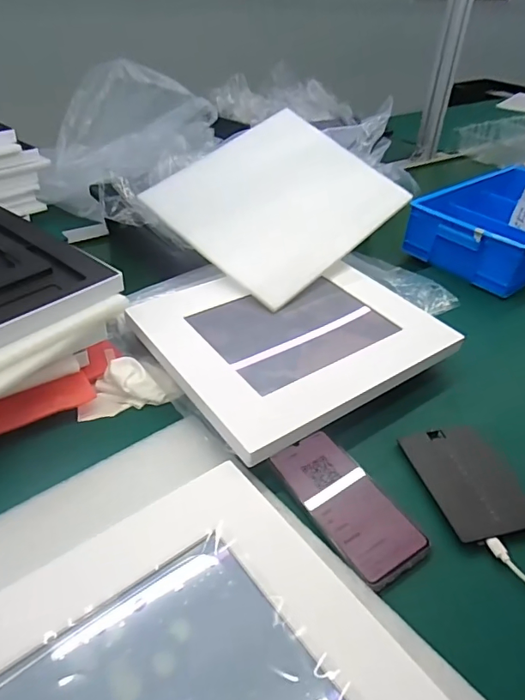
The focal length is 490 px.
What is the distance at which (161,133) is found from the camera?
0.90m

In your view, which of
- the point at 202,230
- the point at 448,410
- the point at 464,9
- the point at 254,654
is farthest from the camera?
the point at 464,9

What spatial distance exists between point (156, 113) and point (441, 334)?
27.53 inches

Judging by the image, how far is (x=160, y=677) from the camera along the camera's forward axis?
0.978 ft

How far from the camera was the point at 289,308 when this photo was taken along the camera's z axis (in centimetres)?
58.4

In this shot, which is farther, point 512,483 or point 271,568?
point 512,483

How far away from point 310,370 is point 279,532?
0.559ft

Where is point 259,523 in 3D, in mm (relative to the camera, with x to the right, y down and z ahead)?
(-2, 135, 380)

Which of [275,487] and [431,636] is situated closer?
[431,636]

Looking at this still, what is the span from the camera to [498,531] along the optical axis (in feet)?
1.34

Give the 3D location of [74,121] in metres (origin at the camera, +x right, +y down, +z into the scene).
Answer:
(-0.318, -0.387, 0.824)

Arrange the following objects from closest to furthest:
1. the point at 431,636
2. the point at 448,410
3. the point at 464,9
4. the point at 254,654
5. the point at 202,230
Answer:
the point at 254,654 → the point at 431,636 → the point at 448,410 → the point at 202,230 → the point at 464,9

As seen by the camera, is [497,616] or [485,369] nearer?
[497,616]

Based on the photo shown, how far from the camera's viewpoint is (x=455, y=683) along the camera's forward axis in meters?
0.32

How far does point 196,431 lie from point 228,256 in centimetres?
24.0

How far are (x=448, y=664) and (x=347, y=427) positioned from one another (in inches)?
8.38

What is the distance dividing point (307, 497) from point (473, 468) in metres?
0.16

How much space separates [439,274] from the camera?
79.0cm

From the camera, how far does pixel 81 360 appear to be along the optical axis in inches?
20.03

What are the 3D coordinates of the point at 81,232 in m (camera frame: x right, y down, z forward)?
(-0.306, -0.200, 0.827)

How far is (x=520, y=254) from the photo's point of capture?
664 millimetres

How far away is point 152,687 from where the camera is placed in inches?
11.57

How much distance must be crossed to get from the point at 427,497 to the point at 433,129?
1026 millimetres
